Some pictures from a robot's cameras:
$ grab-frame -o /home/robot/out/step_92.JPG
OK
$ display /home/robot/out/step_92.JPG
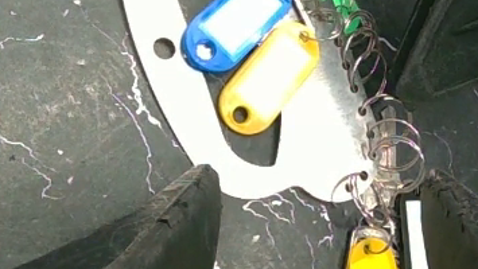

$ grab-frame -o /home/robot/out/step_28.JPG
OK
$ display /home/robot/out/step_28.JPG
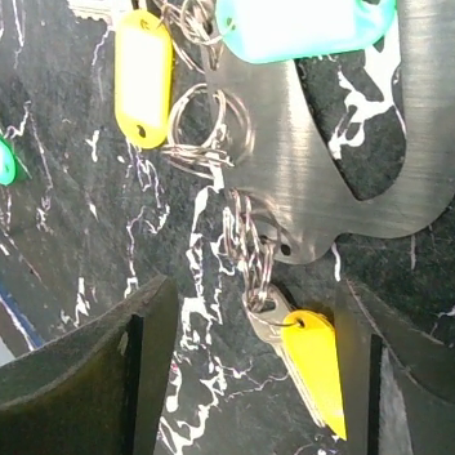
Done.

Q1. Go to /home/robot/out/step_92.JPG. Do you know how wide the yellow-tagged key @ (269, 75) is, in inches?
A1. Roughly 1 in.

